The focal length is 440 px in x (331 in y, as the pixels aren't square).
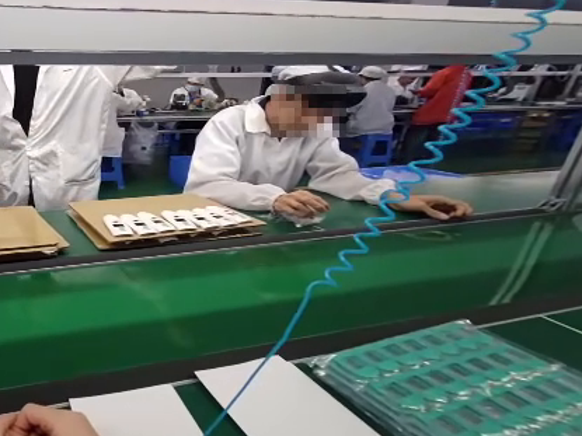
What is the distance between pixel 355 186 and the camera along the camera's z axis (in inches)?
56.53

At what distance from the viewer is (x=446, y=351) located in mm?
628

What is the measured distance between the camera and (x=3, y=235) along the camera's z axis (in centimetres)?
76.5

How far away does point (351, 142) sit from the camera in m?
5.594

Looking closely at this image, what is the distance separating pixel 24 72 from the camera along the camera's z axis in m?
1.080

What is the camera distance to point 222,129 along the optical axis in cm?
130.8

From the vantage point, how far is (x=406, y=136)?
22.479 ft

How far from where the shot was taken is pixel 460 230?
1449 mm

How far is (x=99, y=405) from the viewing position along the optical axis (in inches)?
25.62
